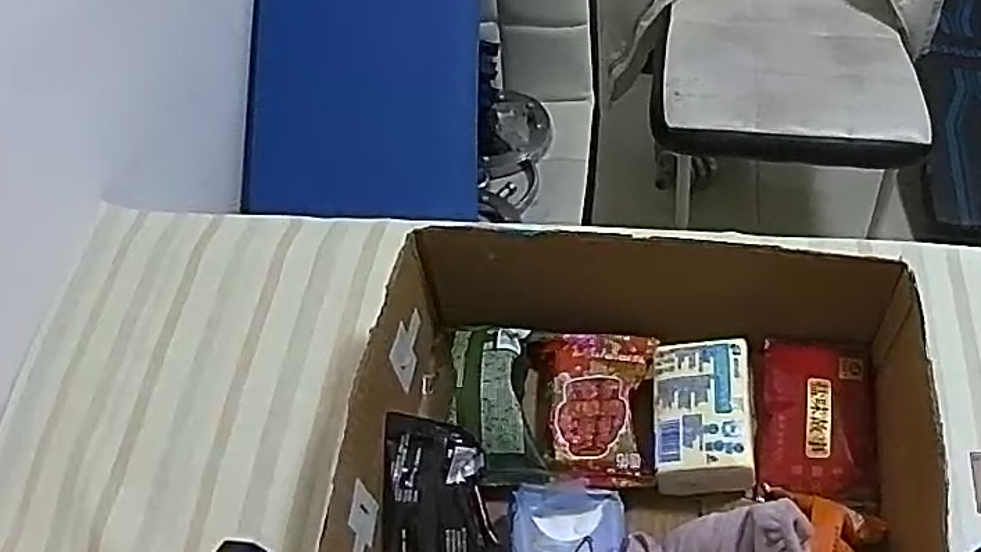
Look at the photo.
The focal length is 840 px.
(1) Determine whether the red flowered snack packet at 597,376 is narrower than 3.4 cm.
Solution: No.
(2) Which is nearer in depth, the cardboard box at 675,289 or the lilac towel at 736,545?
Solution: The lilac towel is closer.
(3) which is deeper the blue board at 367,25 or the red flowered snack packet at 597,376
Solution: It's the blue board.
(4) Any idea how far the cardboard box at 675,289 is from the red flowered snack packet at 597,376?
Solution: roughly 8.0 cm
